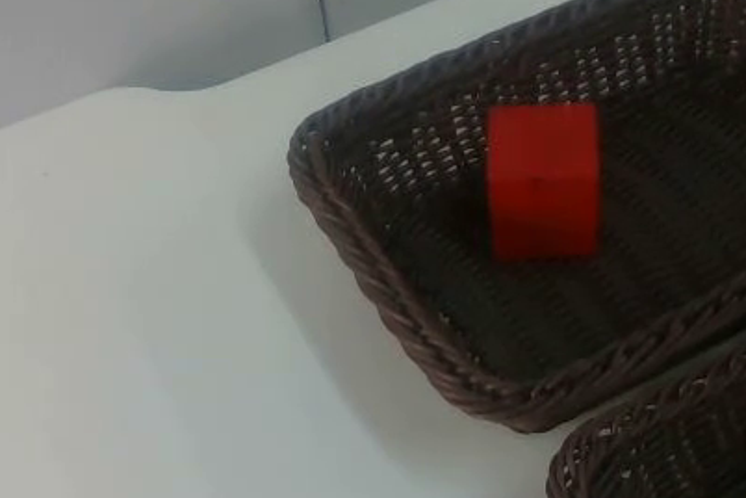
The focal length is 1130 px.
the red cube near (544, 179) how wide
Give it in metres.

0.048 m.

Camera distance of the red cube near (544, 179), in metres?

0.492 m.

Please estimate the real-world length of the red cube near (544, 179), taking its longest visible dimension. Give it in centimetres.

6.8 cm.

